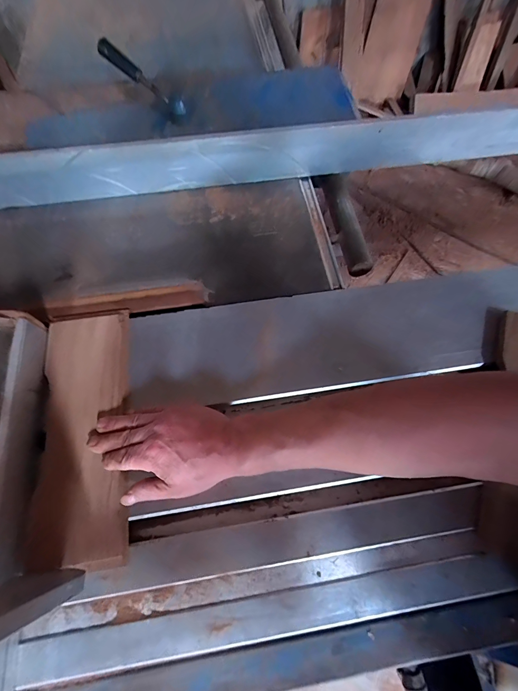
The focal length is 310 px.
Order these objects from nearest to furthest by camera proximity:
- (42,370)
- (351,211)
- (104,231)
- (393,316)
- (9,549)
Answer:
(9,549)
(42,370)
(393,316)
(104,231)
(351,211)

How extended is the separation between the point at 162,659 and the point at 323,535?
186mm

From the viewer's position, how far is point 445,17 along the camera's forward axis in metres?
1.305

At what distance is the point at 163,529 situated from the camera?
1.123 feet

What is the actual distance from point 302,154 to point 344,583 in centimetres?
57.6

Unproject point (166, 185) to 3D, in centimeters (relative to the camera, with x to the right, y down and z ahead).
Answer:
(-15.0, -26.0, 50.1)

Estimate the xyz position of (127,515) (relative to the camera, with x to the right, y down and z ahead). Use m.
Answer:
(-0.142, 0.183, 0.329)

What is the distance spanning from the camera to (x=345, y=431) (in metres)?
0.253

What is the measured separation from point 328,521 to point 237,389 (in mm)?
178

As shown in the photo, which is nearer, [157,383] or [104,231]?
[157,383]

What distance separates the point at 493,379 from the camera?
0.723 feet

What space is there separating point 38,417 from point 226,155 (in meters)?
0.447

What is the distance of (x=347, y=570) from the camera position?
31.2 centimetres

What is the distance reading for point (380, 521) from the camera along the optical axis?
1.075ft

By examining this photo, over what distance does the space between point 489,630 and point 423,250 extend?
158.9cm

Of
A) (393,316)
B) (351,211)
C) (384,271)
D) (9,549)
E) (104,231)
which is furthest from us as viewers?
(384,271)

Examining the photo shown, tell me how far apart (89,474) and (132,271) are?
0.913ft

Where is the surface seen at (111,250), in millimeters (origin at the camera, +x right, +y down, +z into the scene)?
(-225, -146, 469)

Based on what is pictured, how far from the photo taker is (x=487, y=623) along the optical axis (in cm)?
29.5

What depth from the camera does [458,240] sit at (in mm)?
1579

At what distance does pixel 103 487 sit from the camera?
32.9 cm

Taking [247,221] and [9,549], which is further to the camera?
[247,221]

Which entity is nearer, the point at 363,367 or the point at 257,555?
the point at 257,555
